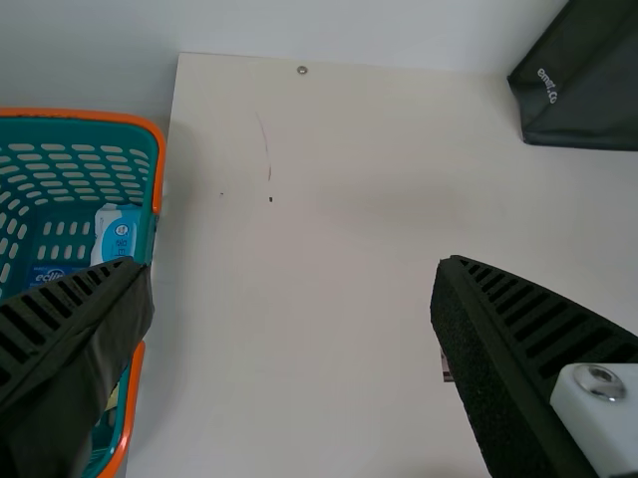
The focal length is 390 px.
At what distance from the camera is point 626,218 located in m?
0.522

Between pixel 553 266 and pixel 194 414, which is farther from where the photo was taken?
pixel 553 266

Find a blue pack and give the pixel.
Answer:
[51, 273]

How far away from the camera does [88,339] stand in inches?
3.13

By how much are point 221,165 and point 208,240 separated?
0.099 m

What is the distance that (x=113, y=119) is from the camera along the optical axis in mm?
426

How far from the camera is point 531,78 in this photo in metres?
0.537

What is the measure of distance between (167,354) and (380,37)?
0.472 m

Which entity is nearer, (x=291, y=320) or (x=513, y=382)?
(x=513, y=382)

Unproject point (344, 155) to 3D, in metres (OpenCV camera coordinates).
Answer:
(0.033, -0.100, 0.504)

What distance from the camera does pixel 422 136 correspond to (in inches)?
20.90

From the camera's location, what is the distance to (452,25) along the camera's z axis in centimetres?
50.9

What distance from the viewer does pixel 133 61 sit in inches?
21.37

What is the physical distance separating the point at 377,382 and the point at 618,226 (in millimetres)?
395

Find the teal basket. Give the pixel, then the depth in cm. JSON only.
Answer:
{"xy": [85, 116], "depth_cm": 42.8}

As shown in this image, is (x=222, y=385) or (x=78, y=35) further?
(x=78, y=35)

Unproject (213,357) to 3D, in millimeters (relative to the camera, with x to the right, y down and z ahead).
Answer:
(-107, 126, 394)

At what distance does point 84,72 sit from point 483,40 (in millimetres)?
568

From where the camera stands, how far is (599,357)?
7.1cm
